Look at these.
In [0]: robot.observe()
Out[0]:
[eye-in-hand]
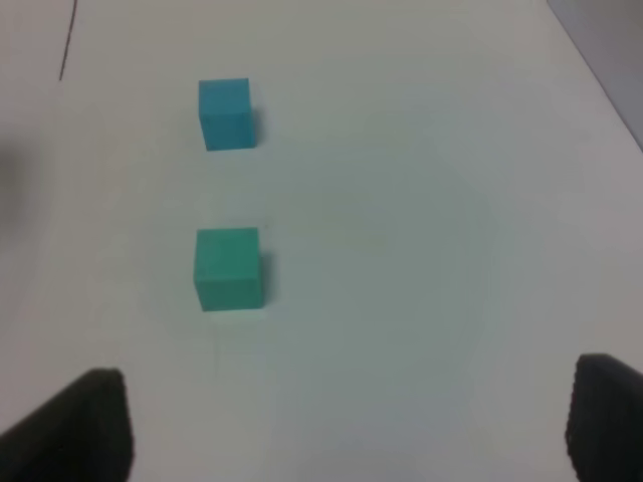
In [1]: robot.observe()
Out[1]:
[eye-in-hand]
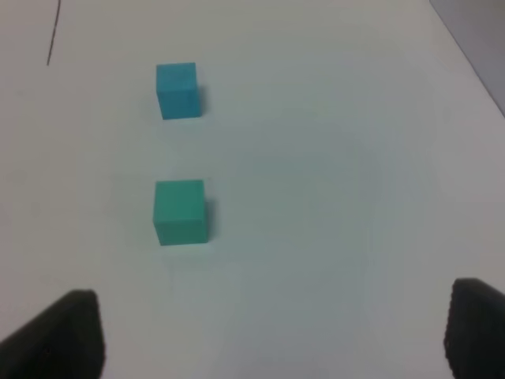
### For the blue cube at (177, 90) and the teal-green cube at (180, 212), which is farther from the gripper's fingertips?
The blue cube.

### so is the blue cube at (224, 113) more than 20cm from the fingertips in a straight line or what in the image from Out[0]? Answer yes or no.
Yes.

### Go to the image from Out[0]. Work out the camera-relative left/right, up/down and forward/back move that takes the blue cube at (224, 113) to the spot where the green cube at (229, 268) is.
Right by 1.7cm, down by 11.6cm and back by 8.9cm.

